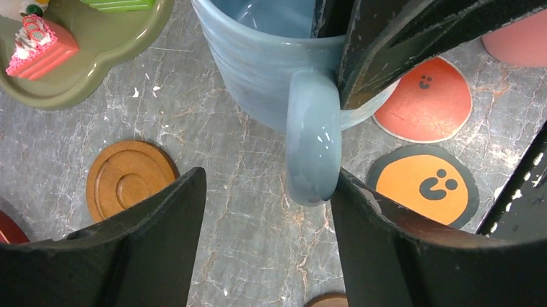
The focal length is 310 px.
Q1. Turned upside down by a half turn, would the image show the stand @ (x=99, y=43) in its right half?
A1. yes

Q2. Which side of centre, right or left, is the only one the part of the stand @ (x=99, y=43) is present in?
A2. left

